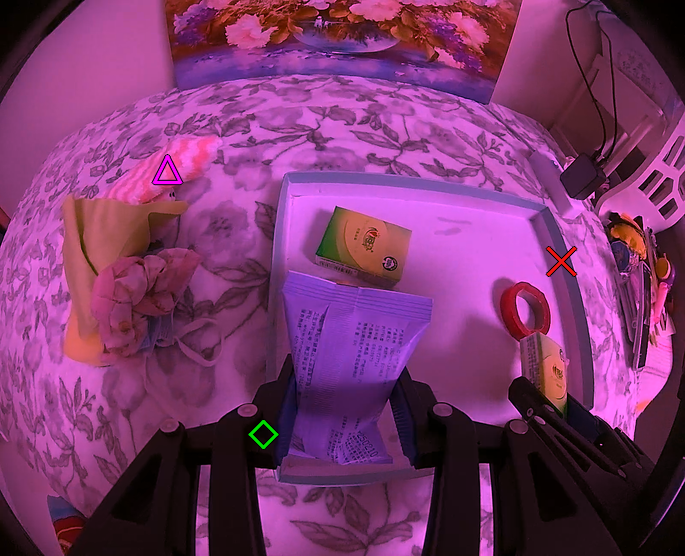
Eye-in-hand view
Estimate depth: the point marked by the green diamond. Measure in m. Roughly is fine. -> 0.07 metres
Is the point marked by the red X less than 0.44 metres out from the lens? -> Yes
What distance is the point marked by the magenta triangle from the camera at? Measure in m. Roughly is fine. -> 0.14 metres
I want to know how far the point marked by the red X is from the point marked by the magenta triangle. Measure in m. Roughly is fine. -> 0.37 metres
